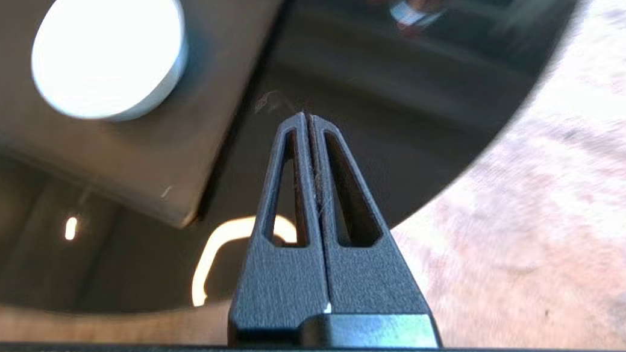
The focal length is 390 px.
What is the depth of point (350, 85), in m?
0.33
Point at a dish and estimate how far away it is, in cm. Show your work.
Position in the image: (109, 42)
Edge pixels: (33, 43), (187, 43)
Apparent size = 187 - 33 = 154 px
Real size ≈ 12.9 cm
Distance from the camera = focal length × real size / apparent size = 390 × 12.9 / 154 = 32.7 cm
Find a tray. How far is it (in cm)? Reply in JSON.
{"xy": [228, 42], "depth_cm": 35.0}
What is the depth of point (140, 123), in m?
0.34
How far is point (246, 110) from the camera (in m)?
0.34
